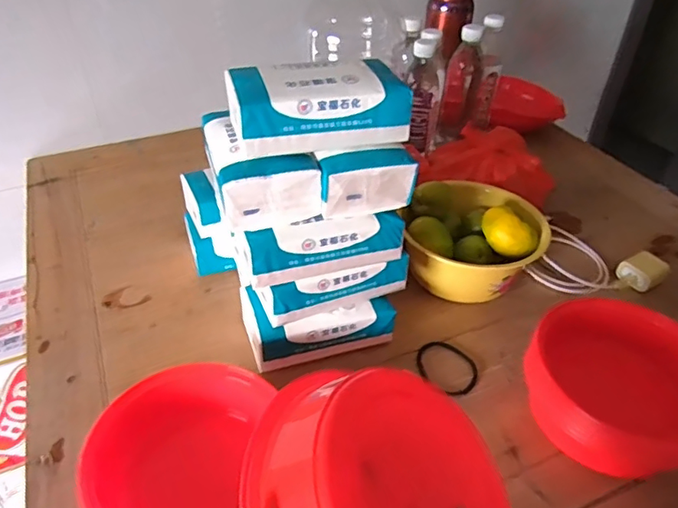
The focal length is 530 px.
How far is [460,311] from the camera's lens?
673 millimetres

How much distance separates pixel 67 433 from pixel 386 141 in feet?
1.397

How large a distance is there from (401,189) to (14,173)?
2.649ft

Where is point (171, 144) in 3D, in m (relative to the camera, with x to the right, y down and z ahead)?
(-0.329, -0.215, 1.026)

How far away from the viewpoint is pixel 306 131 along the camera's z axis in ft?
1.540

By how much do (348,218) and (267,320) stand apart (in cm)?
14.1

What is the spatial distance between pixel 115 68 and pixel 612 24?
125.1cm

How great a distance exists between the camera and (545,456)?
52.6 cm

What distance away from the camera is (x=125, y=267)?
707mm

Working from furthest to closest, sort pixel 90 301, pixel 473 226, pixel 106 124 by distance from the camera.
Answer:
pixel 106 124
pixel 473 226
pixel 90 301

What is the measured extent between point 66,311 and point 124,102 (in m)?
0.516

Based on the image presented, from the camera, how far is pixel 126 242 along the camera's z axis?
0.746m

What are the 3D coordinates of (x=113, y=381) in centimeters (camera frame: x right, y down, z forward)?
(-24.8, 14.0, 56.8)

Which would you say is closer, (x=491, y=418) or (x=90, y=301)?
(x=491, y=418)

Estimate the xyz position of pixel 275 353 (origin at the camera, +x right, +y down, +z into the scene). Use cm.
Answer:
(-6.8, 10.7, 56.4)

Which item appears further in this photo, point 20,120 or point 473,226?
point 20,120

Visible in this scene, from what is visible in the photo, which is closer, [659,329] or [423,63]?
[659,329]

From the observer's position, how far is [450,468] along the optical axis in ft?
1.016

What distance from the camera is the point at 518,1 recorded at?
1.579 meters

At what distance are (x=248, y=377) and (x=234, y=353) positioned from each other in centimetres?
13.6

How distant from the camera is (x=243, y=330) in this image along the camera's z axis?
0.633 m

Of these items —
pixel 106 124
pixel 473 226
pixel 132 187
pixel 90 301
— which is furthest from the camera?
pixel 106 124

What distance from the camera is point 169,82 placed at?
1.078 meters
